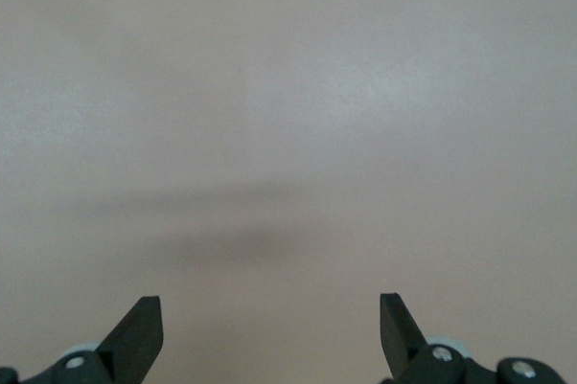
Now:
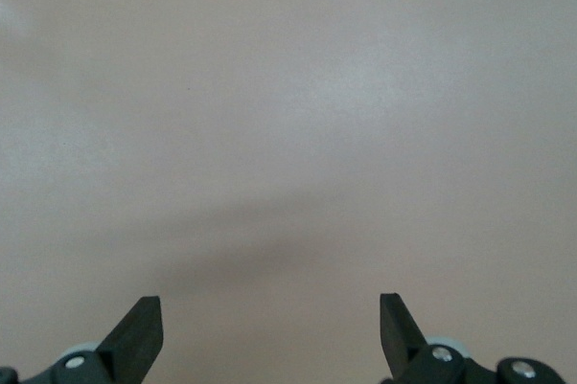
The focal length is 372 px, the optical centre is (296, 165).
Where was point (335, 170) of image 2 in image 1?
[383, 173]
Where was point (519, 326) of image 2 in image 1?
[554, 356]
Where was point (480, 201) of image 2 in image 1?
[530, 222]
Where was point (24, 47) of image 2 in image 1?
[72, 6]
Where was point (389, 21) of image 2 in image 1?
[460, 23]
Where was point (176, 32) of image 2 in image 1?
[234, 8]
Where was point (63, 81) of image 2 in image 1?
[109, 47]
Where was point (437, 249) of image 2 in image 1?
[478, 267]
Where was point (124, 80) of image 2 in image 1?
[172, 53]
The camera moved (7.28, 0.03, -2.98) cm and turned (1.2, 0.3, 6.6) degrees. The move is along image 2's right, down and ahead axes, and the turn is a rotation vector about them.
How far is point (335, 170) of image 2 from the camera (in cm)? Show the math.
Same point in image 1: (383, 173)
Lens distortion: small
Without the rotation = (383, 173) rotated by (-1.2, -0.3, -6.6) degrees = (382, 171)
Parallax in x = 382 − 335 = 47 px
Pixels from centre = 382 − 296 = 86 px
Depth = (focal length × move right − pixels from centre × move ahead) / parallax = (372 × 7.28 − 86 × (-2.98)) / 47 = (2708.16 − (-256.28)) / 47 = 2964.44 / 47 = 63.1 cm
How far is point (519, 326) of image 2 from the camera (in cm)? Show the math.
Same point in image 1: (554, 356)
Lens distortion: small
Without the rotation = (554, 356) rotated by (-1.2, -0.3, -6.6) degrees = (575, 334)
Parallax in x = 575 − 519 = 56 px
Pixels from centre = 575 − 296 = 279 px
Depth = (focal length × move right − pixels from centre × move ahead) / parallax = (372 × 7.28 − 279 × (-2.98)) / 56 = (2708.16 − (-831.42)) / 56 = 3539.58 / 56 = 63.2 cm
